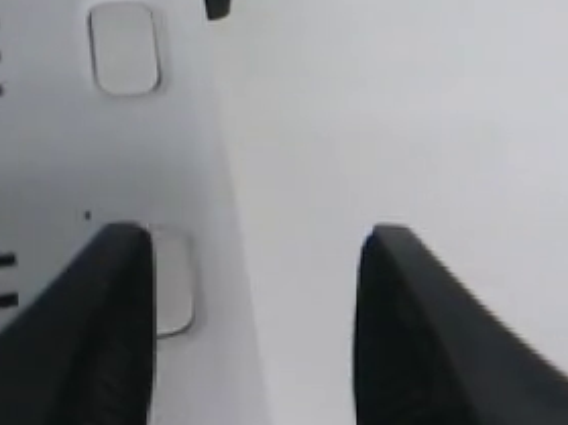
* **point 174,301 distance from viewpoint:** 16.1 centimetres
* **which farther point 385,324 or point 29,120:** Point 29,120
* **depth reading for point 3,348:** 8.7 centimetres
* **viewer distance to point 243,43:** 20.4 centimetres
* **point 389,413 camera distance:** 10.4 centimetres
